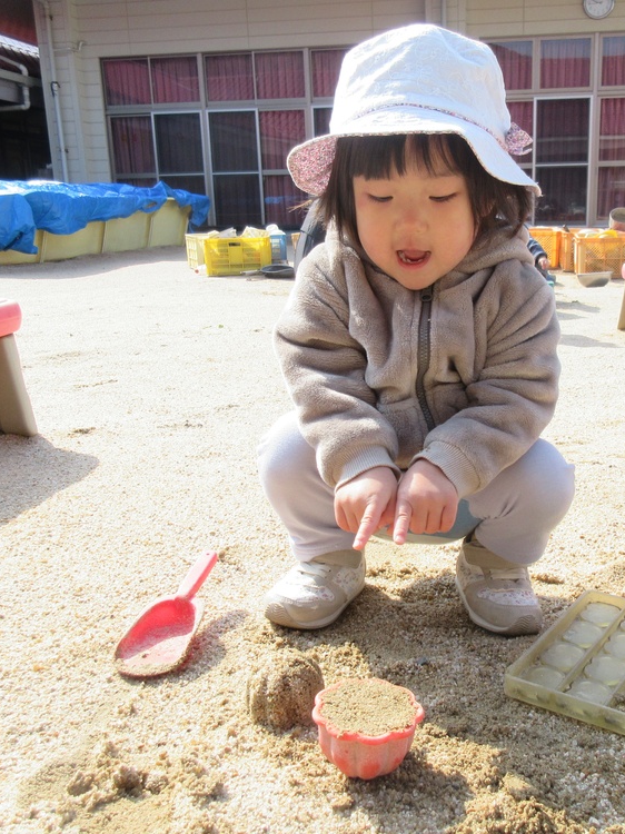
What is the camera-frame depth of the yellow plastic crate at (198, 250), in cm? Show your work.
Opposite edges: (194, 232), (194, 269)
True size parallel to the image plane ~ 36.0 cm
Apparent size = 269 - 232 = 37 px
Focal length ~ 790 px
Distance = focal length * true size / apparent size = 790 * 36.0 / 37 = 768.6 cm
